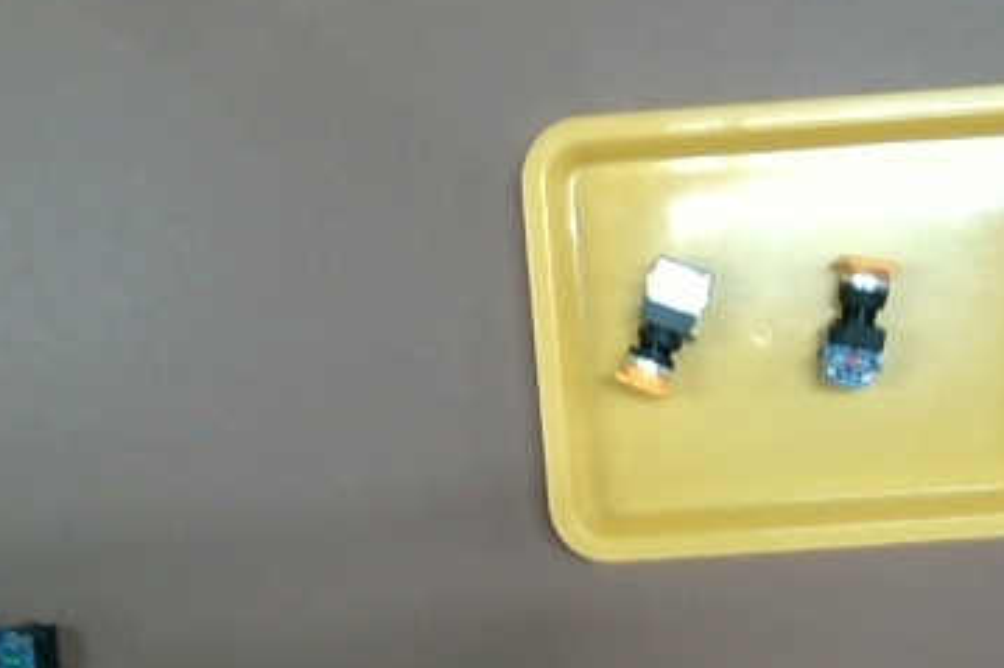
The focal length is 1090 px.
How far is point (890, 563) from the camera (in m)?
0.681
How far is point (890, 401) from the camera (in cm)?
67.1
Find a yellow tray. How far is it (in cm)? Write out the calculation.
Pixel: (969, 185)
Edges: (803, 101), (835, 547)
Span in pixels = √((835 − 803)² + (547 − 101)²) = 447 px
Actual span ≈ 26.5 cm
Distance from the camera = focal length × actual span ÷ span in pixels = 1090 × 26.5 ÷ 447 = 64.6 cm
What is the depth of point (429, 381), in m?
0.678
